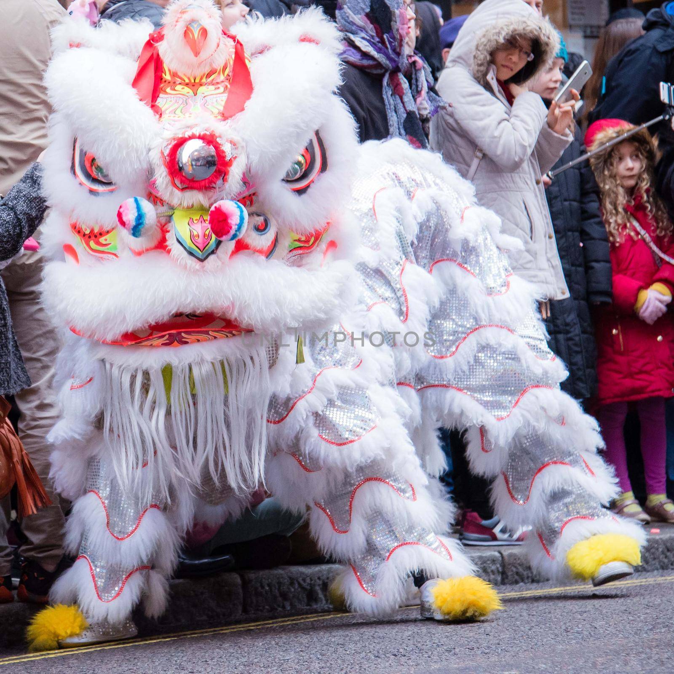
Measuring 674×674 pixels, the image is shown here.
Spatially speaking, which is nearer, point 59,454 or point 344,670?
point 344,670

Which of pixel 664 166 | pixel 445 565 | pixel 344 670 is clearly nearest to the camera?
pixel 344 670

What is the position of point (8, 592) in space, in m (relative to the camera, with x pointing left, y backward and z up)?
(0.95, -6.23, -0.74)

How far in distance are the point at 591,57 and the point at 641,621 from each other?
9.54 meters

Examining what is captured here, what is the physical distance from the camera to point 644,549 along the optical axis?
8.21 meters

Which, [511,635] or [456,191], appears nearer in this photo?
[511,635]

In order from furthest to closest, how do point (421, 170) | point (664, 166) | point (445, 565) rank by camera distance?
point (664, 166)
point (421, 170)
point (445, 565)

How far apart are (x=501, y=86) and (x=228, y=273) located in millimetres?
4034

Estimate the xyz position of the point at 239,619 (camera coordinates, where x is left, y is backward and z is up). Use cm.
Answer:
(30, -673, -88)

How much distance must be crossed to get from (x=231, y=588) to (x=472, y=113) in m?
2.21

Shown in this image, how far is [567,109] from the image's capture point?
324 inches

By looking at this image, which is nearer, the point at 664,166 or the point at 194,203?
the point at 194,203

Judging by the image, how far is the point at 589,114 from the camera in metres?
10.5

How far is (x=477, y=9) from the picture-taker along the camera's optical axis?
8719 mm

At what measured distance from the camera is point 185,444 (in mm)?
5262

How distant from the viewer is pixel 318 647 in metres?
5.20

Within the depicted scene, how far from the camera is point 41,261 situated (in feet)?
21.5

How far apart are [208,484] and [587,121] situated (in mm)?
5554

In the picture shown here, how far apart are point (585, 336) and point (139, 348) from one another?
427cm

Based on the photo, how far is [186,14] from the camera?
5.16m

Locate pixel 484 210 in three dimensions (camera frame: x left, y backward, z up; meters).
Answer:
(-0.48, -7.04, 0.41)

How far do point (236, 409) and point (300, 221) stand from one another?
50 cm

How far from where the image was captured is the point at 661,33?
9.78 meters
